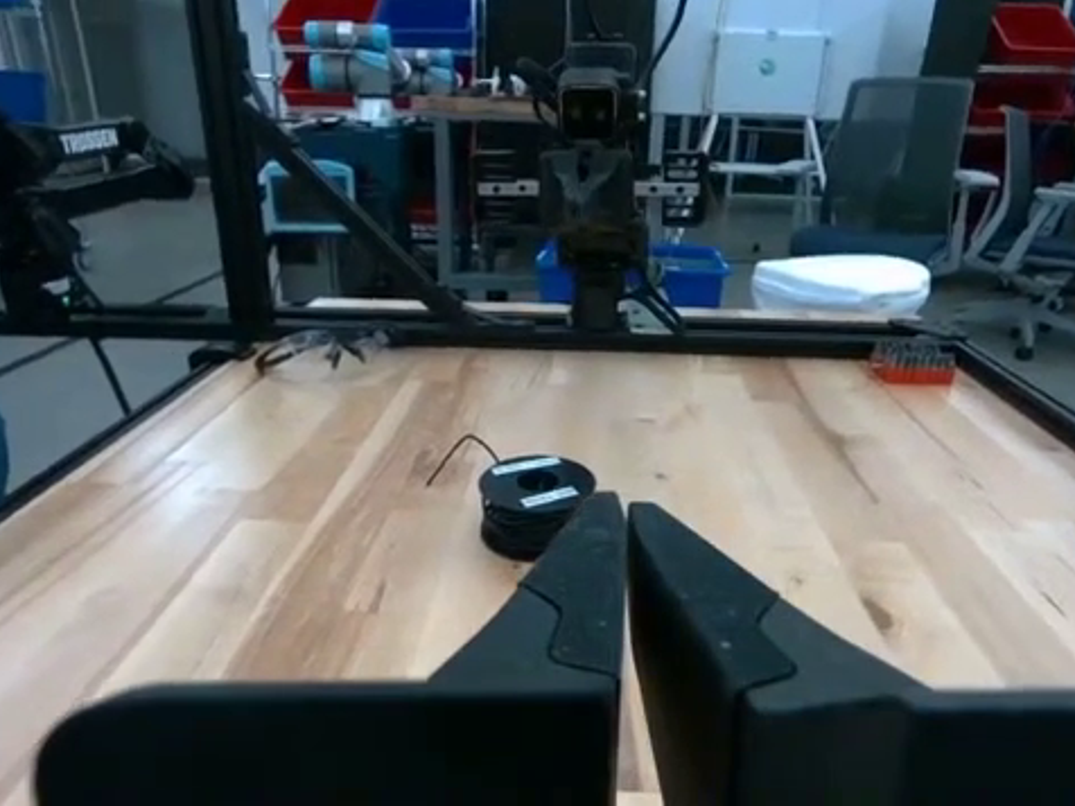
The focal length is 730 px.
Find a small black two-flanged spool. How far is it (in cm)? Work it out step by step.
Location: (536, 488)
Endpoints: (486, 545), (559, 456)
Apparent span = √((559 − 486)² + (545 − 456)²) = 115 px
Real span ≈ 6.8 cm
Depth = focal length × real span / apparent span = 730 × 6.8 / 115 = 43.2 cm
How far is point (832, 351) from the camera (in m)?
0.744
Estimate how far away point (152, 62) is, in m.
4.552
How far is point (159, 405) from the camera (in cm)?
60.4
